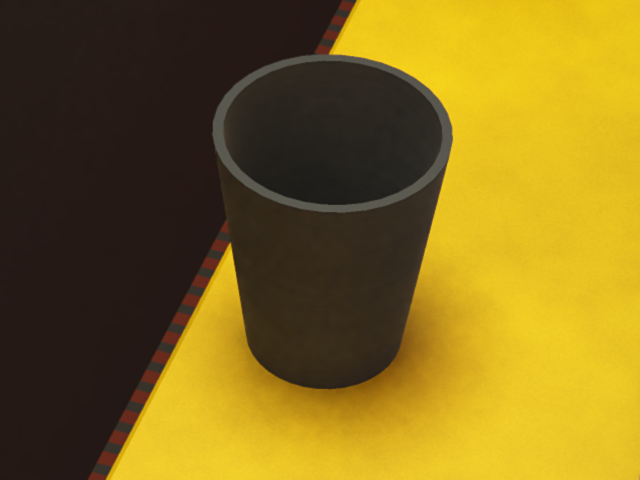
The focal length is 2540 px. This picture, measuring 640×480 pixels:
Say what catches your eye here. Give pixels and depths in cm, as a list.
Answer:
- cup (320, 257): 72.0 cm

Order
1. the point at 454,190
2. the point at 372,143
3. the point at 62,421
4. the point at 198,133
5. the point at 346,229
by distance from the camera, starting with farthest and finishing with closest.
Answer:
the point at 198,133
the point at 62,421
the point at 454,190
the point at 372,143
the point at 346,229

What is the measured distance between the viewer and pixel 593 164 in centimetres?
84.7

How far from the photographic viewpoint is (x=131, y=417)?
1.922m

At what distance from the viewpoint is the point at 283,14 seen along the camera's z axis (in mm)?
2103

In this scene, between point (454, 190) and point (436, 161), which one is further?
point (454, 190)

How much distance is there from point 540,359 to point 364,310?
6.9 centimetres

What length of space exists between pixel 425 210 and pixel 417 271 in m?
0.032

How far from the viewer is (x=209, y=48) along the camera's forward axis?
6.271ft

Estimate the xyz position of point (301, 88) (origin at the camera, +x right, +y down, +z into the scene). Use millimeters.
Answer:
(-6, -45, 756)

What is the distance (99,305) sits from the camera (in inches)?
70.74

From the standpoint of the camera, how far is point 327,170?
2.544 feet

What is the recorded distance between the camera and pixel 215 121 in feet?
2.398

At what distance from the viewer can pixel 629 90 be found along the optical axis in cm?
87.5

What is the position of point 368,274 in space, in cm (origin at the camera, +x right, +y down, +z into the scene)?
(1.4, 1.0, 72.9)

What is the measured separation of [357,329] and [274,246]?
0.043 meters

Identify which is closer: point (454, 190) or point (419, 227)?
point (419, 227)

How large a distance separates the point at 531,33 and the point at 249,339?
0.186 m
